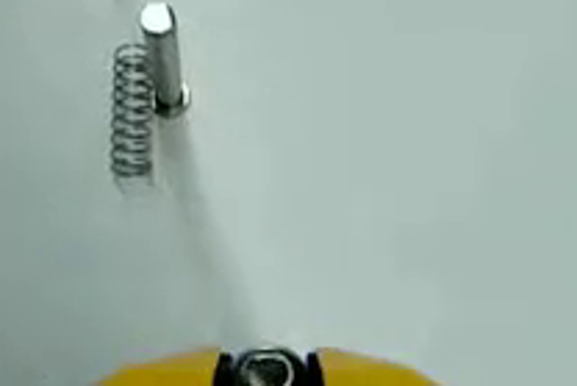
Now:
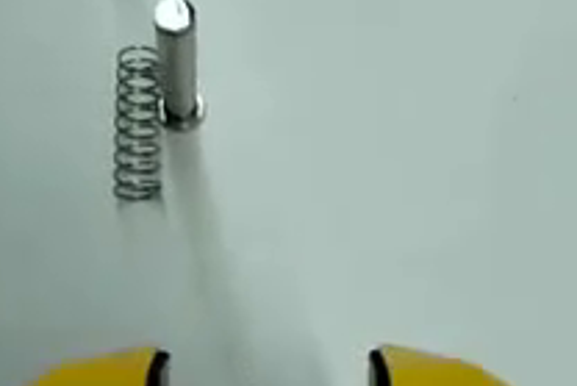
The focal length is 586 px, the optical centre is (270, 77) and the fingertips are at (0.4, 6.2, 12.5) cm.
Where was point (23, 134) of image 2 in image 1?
[34, 124]
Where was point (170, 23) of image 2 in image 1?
[154, 26]
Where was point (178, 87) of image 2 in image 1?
[166, 80]
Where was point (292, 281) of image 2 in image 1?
[270, 252]
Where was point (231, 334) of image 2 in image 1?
[223, 303]
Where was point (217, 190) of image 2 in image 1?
[203, 170]
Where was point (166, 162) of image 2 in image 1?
[156, 143]
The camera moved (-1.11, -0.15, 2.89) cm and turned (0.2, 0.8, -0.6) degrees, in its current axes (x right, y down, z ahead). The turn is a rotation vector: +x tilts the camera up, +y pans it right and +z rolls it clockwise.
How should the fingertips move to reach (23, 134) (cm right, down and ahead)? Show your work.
Match in image 1: (34, 124)
Lens distortion: too large to triangulate
Depth by eye ≈ 19.3 cm
Right of the camera ≈ -8.7 cm
Down from the camera ≈ 2.0 cm
Offset = (right, down, depth) − fingertips = (-8.7, 2.0, 19.3) − (0.4, 6.2, 12.5) = (-9.1, -4.2, 6.8) cm
Would the fingertips close on that exact spot? no
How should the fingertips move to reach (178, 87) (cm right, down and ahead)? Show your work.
Match in image 1: (166, 80)
Lens distortion: too large to triangulate
Depth by eye ≈ 17.9 cm
Right of the camera = (x − centre x) × depth ÷ focal length = (178 − 270) × 17.9 ÷ 586 = -2.8 cm
Down from the camera = (y − centre y) × depth ÷ focal length = (87 − 77) × 17.9 ÷ 586 = 0.3 cm
Offset = (right, down, depth) − fingertips = (-2.8, 0.3, 17.9) − (0.4, 6.2, 12.5) = (-3.2, -5.9, 5.4) cm
Would the fingertips close on that exact spot? no
